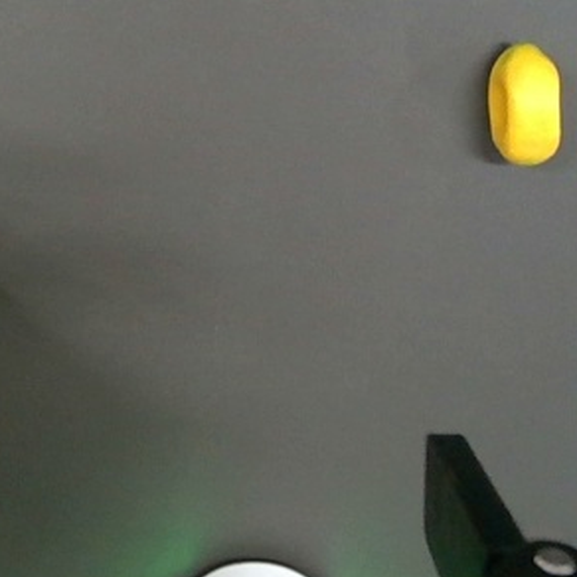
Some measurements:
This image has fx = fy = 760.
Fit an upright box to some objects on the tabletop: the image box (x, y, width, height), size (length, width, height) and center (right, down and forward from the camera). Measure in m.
1. yellow oval object: [488, 43, 73, 123], [0.078, 0.041, 0.052], [0.160, -0.129, 0.526] m

